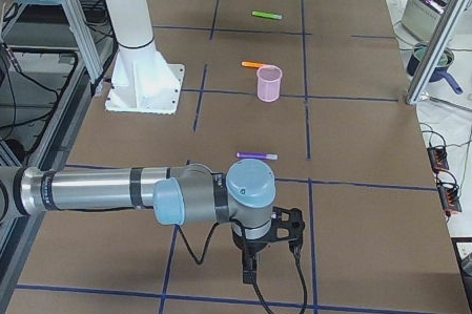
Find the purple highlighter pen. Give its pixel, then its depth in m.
(269, 155), 1.294 m
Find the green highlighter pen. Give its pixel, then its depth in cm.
(260, 14), 177.8 cm
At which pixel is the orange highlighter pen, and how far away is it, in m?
(244, 63), 1.572 m
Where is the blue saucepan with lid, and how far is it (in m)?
(440, 72), 1.614 m
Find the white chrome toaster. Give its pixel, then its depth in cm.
(425, 5), 174.4 cm
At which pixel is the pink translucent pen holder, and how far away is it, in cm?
(268, 81), 139.5 cm
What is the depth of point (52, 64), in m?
2.74
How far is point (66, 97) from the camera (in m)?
2.54
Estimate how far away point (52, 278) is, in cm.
105.6
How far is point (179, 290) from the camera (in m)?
1.03
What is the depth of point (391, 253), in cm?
109.9
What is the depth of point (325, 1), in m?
1.86
